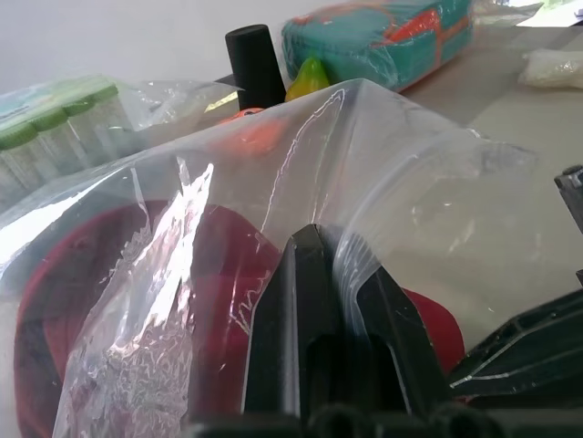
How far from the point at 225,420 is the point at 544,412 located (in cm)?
4.8

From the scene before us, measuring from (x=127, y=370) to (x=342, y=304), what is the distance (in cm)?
6.7

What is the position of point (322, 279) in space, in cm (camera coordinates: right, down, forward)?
(0.6, 1.1, 6.8)

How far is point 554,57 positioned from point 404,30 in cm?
17.6

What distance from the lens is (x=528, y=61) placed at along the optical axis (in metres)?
0.43

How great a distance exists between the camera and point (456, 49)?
0.49m

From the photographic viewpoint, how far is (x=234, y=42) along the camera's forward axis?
0.45 m

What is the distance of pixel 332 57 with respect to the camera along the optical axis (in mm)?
455

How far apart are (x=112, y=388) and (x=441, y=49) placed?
1.698ft

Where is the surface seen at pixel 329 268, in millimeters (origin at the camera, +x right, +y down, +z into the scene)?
(8, 10, 73)

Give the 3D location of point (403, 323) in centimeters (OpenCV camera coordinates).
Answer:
(2.0, 1.8, 6.3)

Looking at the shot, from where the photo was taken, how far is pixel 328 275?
7.1cm

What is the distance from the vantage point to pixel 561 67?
1.283 feet

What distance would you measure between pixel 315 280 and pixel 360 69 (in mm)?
420

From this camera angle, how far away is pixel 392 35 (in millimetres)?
412

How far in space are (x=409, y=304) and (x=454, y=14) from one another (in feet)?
1.74

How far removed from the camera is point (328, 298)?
0.214 ft

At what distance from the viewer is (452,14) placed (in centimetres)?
46.7
